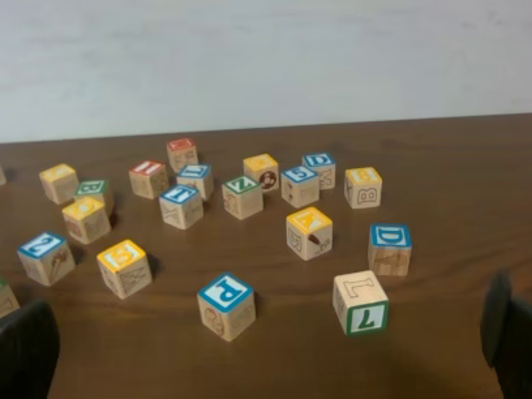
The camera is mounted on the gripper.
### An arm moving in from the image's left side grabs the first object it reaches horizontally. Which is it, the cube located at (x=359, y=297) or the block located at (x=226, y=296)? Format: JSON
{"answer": "the block"}

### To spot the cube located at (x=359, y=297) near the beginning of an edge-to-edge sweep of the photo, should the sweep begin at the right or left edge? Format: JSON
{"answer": "right"}

